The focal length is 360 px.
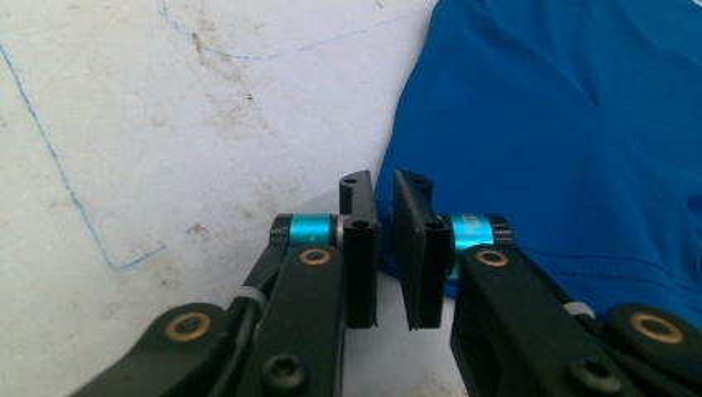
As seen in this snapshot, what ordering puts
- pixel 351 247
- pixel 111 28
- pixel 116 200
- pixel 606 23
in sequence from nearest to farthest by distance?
1. pixel 351 247
2. pixel 116 200
3. pixel 111 28
4. pixel 606 23

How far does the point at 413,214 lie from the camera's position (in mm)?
82

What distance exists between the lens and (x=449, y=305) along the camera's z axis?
0.318 ft

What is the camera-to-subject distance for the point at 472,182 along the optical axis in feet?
0.432

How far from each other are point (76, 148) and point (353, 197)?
0.088 meters

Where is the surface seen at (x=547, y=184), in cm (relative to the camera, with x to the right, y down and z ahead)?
(7.6, -0.6, 13.9)

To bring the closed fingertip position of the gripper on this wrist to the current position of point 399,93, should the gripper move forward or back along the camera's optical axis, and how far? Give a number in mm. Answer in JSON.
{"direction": "forward", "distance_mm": 36}

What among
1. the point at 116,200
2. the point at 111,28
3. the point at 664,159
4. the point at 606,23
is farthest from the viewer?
the point at 606,23

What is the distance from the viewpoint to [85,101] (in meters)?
0.117

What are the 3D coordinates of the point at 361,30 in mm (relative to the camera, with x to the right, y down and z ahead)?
(5, -76, 161)

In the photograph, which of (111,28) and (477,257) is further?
(111,28)

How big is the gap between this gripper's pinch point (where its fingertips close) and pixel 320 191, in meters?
0.022

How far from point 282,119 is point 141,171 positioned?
0.048 metres

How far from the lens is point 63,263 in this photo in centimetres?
9.3

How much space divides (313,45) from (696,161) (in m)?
0.178

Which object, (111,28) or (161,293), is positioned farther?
(111,28)

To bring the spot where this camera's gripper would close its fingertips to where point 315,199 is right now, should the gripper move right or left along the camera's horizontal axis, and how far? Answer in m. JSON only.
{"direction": "left", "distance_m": 0.021}

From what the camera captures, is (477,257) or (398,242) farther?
(398,242)

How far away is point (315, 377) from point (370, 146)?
0.316 ft

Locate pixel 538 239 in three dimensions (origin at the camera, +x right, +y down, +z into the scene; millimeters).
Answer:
(66, 14, 126)

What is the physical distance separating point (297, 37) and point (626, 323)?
0.145m

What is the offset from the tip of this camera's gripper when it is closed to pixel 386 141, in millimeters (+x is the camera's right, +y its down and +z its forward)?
(3, -23, 23)

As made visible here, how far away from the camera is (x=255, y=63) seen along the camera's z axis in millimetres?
139

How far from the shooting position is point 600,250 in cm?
12.8

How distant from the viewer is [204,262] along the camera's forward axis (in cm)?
10.1

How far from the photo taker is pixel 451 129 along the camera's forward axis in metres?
0.140
